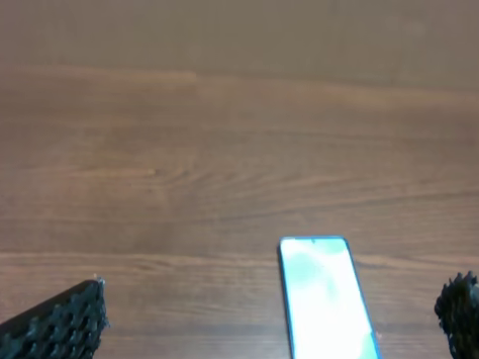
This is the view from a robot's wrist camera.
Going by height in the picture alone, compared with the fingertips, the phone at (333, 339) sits lower.
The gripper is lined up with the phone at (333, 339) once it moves 6.2 cm to the right and 17.7 cm down.
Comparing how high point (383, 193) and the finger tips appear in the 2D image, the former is higher.
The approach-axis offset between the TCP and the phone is 12.6 cm.
